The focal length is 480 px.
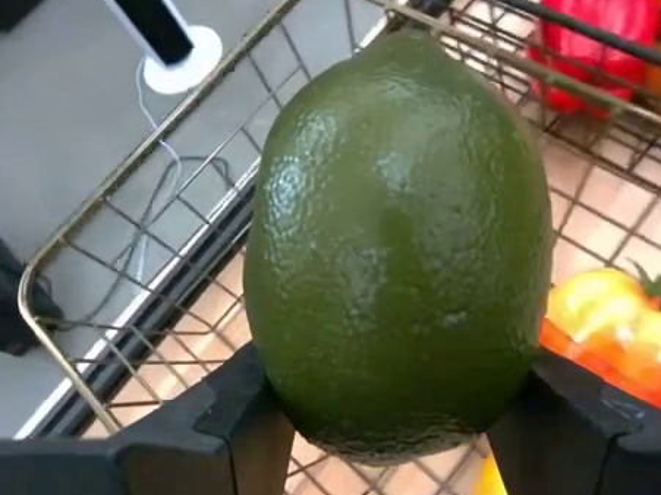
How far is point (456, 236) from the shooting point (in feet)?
0.220

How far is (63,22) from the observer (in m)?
1.953

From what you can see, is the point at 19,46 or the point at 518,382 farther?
the point at 19,46

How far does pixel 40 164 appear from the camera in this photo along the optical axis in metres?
1.665

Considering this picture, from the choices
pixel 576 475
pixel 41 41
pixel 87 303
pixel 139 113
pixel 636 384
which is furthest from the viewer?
pixel 41 41

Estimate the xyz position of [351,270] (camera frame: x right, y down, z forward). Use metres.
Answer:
(0.003, 0.003, 0.068)

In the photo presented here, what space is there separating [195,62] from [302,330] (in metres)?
1.771

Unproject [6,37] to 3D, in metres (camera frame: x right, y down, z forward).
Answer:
(-1.350, -0.877, 2.018)

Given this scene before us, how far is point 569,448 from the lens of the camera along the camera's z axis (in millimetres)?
65

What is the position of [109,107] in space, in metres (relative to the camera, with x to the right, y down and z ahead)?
(-0.771, -0.488, 1.681)

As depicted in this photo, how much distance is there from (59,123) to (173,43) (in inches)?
19.89

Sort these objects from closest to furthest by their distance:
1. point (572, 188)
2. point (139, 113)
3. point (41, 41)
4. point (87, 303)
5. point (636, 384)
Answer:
1. point (636, 384)
2. point (572, 188)
3. point (87, 303)
4. point (139, 113)
5. point (41, 41)

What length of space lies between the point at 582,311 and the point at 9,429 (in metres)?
1.564

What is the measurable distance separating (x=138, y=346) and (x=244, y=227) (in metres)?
0.105

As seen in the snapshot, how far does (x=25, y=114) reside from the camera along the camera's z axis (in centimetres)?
179.1

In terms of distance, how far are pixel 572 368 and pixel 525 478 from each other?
20 millimetres

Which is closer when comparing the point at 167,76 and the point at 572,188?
the point at 572,188

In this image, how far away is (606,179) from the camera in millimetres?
287

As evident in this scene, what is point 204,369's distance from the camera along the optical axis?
0.308 m

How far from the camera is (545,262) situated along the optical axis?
0.245 ft

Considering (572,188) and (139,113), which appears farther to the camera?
(139,113)

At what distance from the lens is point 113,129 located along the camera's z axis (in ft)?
5.366

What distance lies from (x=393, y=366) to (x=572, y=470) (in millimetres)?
29
